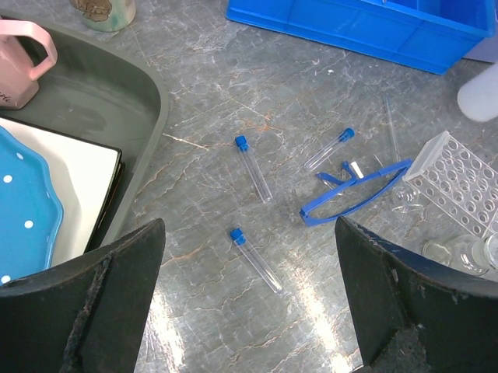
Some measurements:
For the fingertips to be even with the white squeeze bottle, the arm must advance 26.5 centimetres.
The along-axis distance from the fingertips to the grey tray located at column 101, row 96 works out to 23.6 centimetres.
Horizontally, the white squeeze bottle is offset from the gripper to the right.
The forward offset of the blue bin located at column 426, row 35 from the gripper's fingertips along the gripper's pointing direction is 32.5 centimetres.
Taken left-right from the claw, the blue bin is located 22.9 centimetres right.
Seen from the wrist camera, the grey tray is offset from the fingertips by 18.1 centimetres left.
